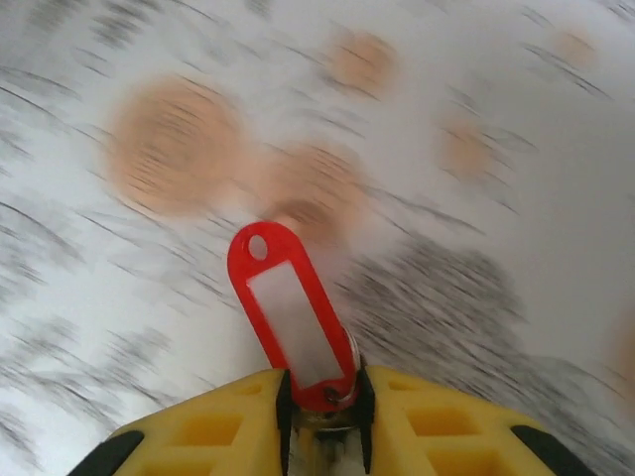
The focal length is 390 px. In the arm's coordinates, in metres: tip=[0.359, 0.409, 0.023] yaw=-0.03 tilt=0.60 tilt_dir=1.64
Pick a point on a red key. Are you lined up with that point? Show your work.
Red key: pixel (293, 317)
Going straight down, the gripper lands at: (325, 385)
Gap right in the image: about -0.007 m
Gap up in the image: about 0.016 m
Image right, in the arm's axes = (cos(yaw), sin(yaw)) = (cos(-0.03), sin(-0.03)) = (1.000, -0.030)
Image up, in the arm's axes = (-sin(yaw), cos(yaw)) = (0.030, 1.000)
Move = gap right * image right + gap up * image up = -0.007 * (1.000, -0.030) + 0.016 * (0.030, 1.000) = (-0.007, 0.016) m
Target = tip + move = (0.359, 0.409) + (-0.007, 0.016) = (0.352, 0.425) m
Distance to move = sqrt((-0.007)^2 + 0.016^2) = 0.017 m
Lined up (within 0.02 m)? 0.017 < 0.02, so yes
